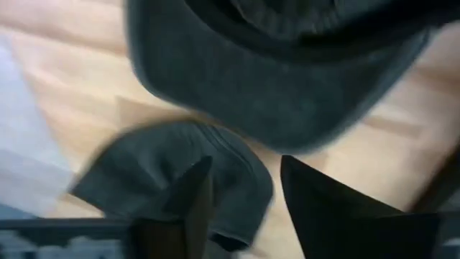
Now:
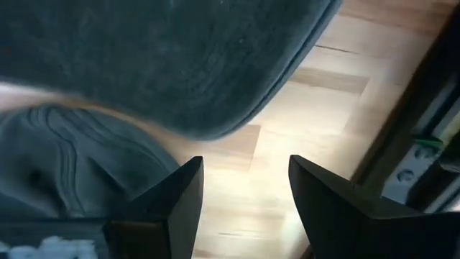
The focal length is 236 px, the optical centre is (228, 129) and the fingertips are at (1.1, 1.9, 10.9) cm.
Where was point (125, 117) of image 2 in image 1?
[238, 136]
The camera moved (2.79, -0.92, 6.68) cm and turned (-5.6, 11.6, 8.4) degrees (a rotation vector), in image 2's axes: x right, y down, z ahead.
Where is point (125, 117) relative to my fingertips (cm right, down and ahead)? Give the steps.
Match in image 1: (238, 136)
Lens distortion: small
Without the rotation = (238, 136) rotated by (5.6, -11.6, -8.4) degrees = (189, 115)
Parallax in x = 189 − 125 = 64 px
Pixels from centre = 189 − 228 = -39 px
Depth = (focal length × move right − pixels from centre × move ahead) ÷ parallax = (236 × 2.79 − (-39) × 6.68) ÷ 64 = (658.44 − (-260.52)) ÷ 64 = 918.96 ÷ 64 = 14.4 cm
Right of the camera = (x − centre x) × depth ÷ focal length = (125 − 228) × 14.4 ÷ 236 = -6.3 cm
Down from the camera = (y − centre y) × depth ÷ focal length = (117 − 129) × 14.4 ÷ 236 = -0.7 cm
From the fingertips = (right, down, depth) − fingertips = (-6.3, -0.7, 14.4) − (1.1, 1.9, 10.9) = (-7.4, -2.6, 3.5) cm
Would closing now pinch that exact spot? no
